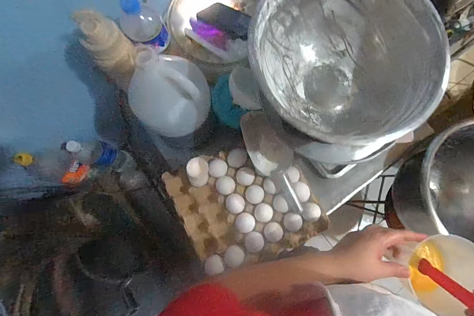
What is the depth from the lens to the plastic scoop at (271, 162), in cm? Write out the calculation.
Opposite edges: (240, 125), (303, 209)
Real size across the line of sight ≈ 23.3 cm
Size in the image = √((303 − 240)² + (209 − 125)²) = 105 px
Focal length ≈ 270 px
Depth = focal length × real size ÷ size in the image = 270 × 23.3 ÷ 105 = 59.9 cm
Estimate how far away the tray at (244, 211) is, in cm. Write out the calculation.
Opposite edges: (186, 232), (304, 175)
Real size across the line of sight ≈ 29.7 cm
Size in the image = √((304 − 186)² + (232 − 175)²) = 131 px
Depth = focal length × real size ÷ size in the image = 270 × 29.7 ÷ 131 = 61.2 cm
